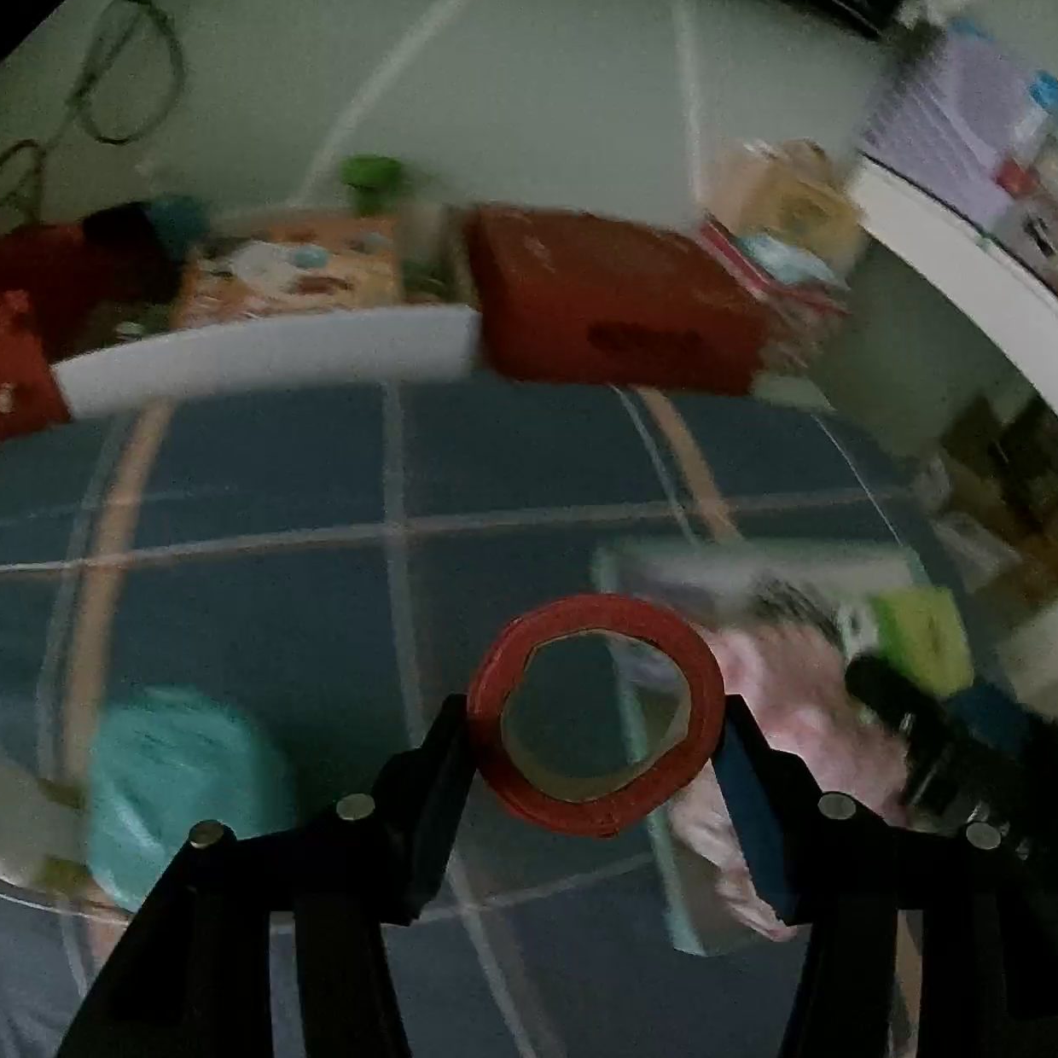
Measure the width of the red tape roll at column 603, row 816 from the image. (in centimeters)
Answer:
5.8 cm
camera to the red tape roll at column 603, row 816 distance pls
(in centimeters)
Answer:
10.9 cm
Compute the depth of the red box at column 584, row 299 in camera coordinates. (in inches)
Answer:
18.8 in
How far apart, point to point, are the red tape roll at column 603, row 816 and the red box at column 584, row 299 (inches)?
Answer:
19.4 in
